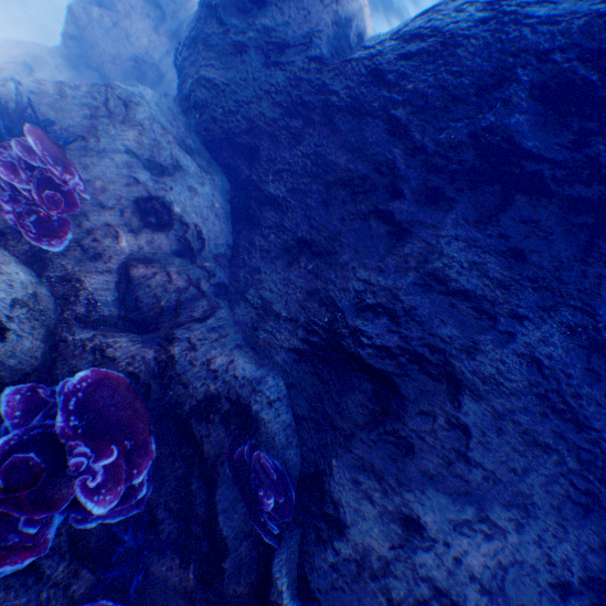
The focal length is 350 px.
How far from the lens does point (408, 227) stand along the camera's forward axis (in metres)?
4.30

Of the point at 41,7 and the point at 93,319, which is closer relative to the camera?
the point at 93,319

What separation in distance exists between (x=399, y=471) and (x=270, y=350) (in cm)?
194

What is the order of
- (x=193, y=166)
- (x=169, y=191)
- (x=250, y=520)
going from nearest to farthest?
(x=250, y=520) → (x=169, y=191) → (x=193, y=166)

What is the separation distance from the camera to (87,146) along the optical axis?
191 inches

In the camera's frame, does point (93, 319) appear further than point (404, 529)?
Yes

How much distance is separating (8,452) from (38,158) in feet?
9.28

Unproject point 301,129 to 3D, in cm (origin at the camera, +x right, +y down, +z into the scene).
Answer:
(-2, -242, 501)

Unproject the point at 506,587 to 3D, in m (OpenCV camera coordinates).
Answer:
(1.85, 2.60, 3.15)

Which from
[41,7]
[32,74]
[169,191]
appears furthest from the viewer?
[41,7]

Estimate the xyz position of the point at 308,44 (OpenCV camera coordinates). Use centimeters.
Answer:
(8, -370, 516)

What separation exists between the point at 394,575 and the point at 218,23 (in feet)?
25.1

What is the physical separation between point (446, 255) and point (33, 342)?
4193 millimetres

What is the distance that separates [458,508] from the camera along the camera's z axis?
3447 millimetres

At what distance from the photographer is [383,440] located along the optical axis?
3.78m

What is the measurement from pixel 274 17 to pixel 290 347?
4956 millimetres

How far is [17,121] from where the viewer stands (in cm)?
414

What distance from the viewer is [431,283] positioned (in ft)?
13.1

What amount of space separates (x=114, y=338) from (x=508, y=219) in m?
4.51

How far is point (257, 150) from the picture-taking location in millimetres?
5347

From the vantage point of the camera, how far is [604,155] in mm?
3479

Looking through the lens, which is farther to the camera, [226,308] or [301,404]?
[226,308]

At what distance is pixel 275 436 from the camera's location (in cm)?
398
